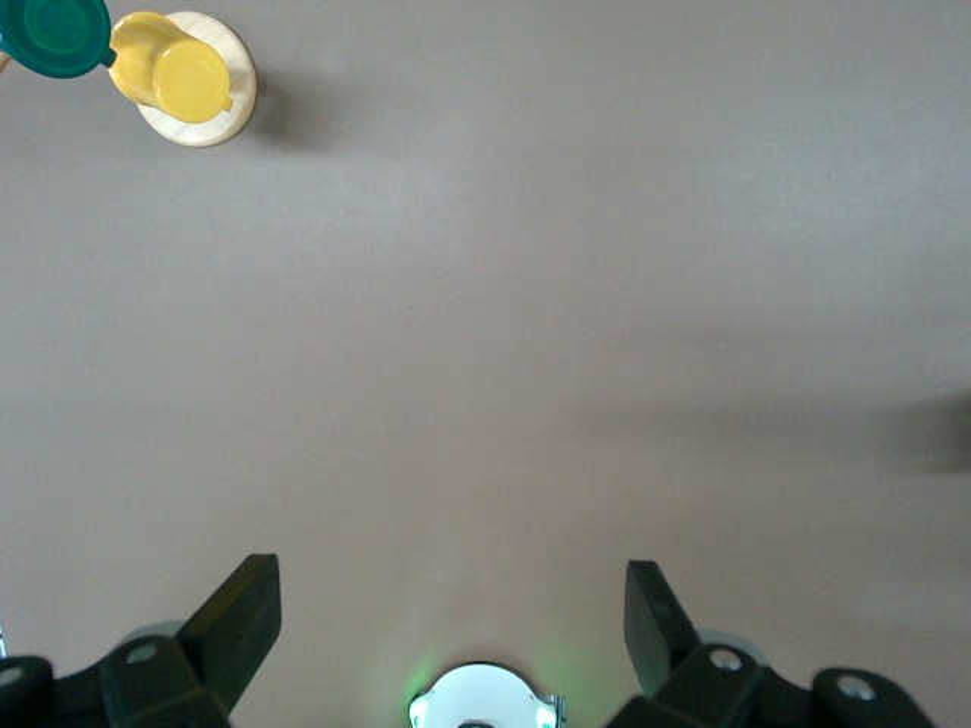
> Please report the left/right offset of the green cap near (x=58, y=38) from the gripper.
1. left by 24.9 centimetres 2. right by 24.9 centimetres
1.
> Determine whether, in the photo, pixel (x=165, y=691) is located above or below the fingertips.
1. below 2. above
1.
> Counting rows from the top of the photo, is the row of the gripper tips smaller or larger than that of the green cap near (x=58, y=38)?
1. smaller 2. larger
2.
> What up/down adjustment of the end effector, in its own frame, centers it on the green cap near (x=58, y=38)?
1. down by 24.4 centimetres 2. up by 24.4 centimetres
2.
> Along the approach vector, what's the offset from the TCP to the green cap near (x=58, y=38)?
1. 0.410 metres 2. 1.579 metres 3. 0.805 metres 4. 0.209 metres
4.
